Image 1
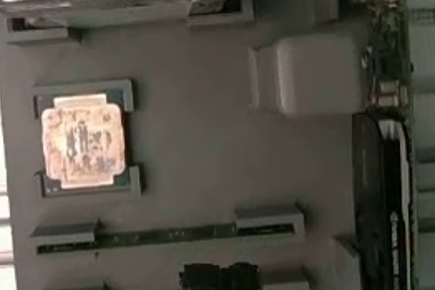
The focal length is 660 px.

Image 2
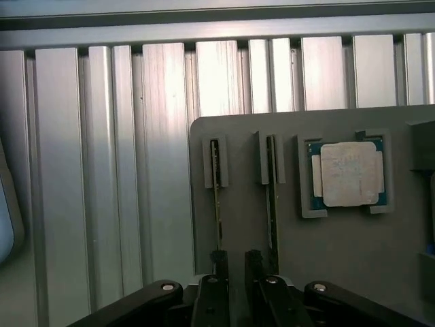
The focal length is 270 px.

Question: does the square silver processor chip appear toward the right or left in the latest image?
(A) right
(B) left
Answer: (A) right

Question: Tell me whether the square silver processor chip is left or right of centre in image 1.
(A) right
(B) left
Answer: (B) left

